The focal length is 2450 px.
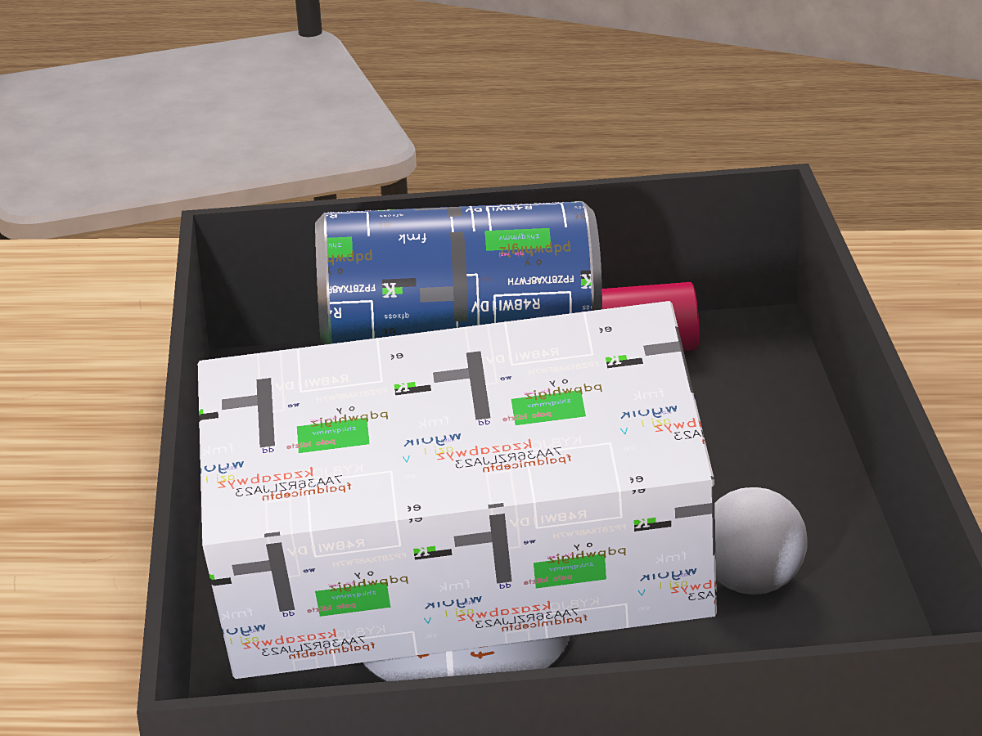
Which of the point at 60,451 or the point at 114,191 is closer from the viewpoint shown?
the point at 60,451

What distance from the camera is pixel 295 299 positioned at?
118.4 cm

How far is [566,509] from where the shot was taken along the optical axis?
860mm

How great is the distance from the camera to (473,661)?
0.919 metres

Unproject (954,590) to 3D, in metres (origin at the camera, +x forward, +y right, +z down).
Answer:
(0.909, 0.172, 0.082)

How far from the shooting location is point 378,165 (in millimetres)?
2543

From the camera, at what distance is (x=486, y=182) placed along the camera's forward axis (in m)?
3.604

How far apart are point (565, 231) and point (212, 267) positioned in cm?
20.2

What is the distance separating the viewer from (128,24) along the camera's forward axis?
427.2 centimetres

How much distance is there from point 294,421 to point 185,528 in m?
0.113

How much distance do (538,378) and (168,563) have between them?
0.152 m

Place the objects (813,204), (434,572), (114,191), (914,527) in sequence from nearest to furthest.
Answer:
(434,572) < (914,527) < (813,204) < (114,191)

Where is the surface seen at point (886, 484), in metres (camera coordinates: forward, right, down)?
(1.020, 0.164, 0.048)

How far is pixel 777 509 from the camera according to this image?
0.965m

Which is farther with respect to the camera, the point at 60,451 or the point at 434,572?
the point at 60,451

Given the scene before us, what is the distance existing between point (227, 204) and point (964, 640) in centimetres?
176.0

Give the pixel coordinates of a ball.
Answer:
(758,540)

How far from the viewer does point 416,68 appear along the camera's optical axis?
158.27 inches
